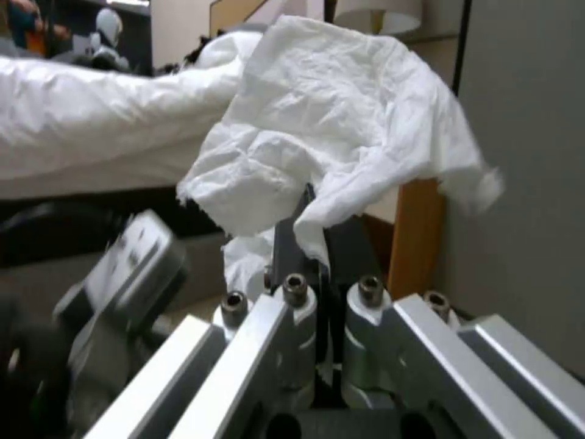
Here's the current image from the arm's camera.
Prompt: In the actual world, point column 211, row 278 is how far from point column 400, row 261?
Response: Approximately 62.6 centimetres.

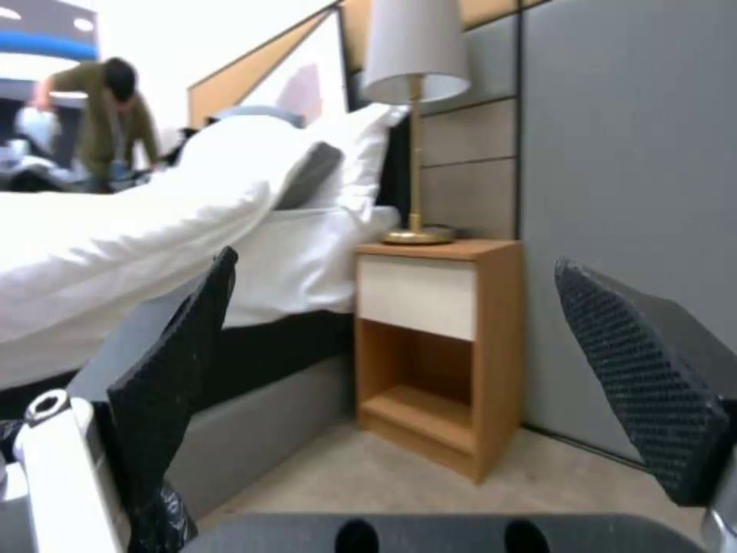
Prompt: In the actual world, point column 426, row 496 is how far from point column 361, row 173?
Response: Approximately 73.4 centimetres.

